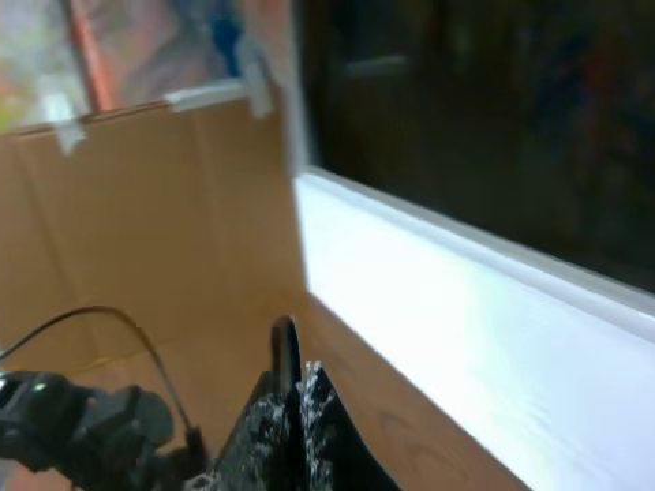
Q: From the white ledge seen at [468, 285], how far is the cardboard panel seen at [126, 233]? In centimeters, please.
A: roughly 78.0 cm
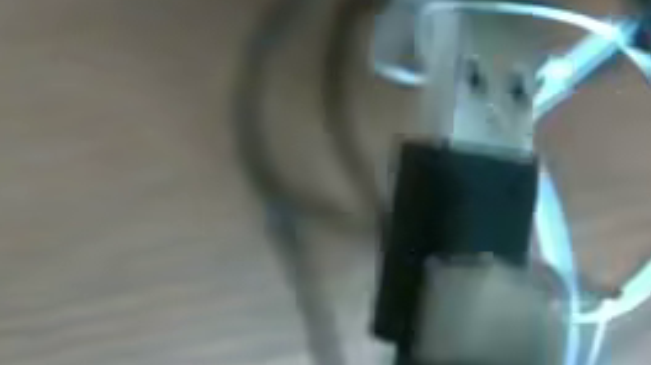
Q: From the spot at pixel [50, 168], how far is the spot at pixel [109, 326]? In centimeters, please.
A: roughly 5.8 cm
